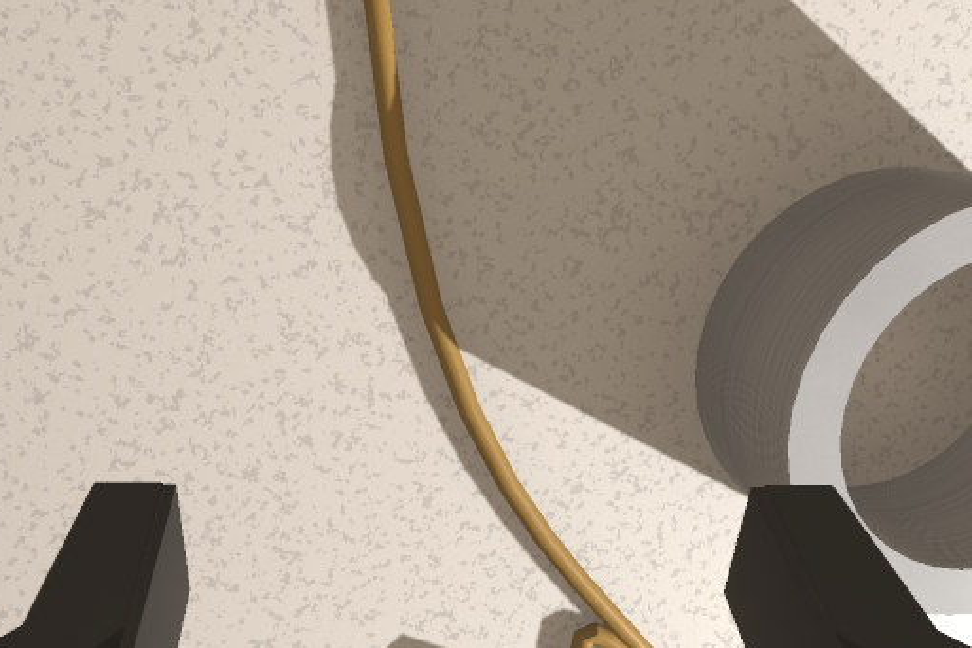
fingertip distance (the roll of tape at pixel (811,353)) - 0.130 m
the spot at pixel (351,616) from gripper fingertips - 0.164 m
